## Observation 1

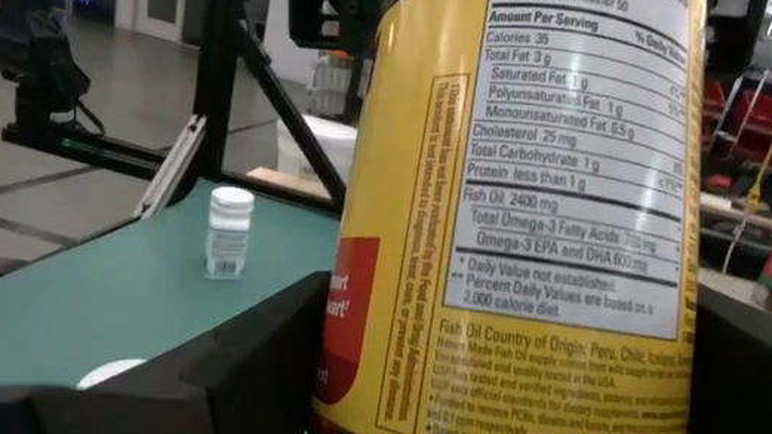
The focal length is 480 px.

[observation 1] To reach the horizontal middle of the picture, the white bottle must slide right.
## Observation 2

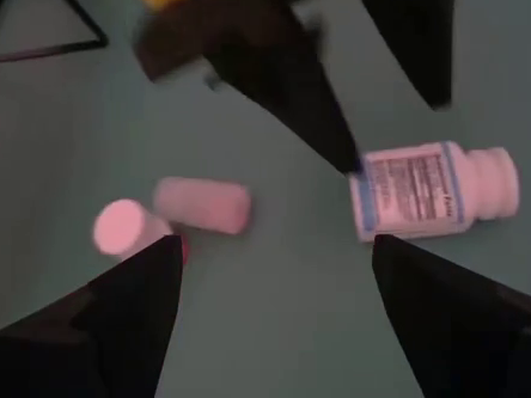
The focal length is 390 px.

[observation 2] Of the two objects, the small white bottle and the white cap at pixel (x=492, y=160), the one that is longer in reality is the small white bottle.
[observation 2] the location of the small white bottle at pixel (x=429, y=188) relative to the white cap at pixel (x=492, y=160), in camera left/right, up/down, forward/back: 1.3 inches left, 0.6 inches down and 0.1 inches forward
